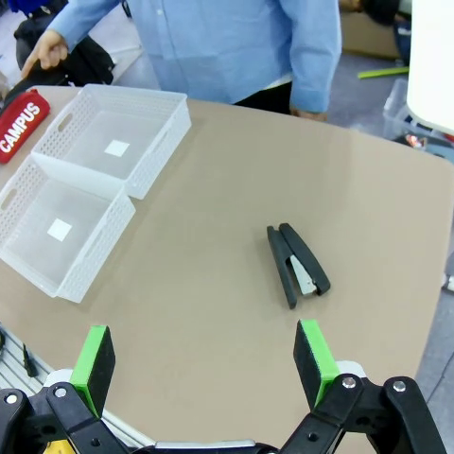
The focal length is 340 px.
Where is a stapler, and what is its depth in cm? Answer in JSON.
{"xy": [291, 254], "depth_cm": 46.5}
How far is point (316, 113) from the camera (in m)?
0.645
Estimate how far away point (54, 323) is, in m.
0.545
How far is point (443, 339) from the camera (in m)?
1.104
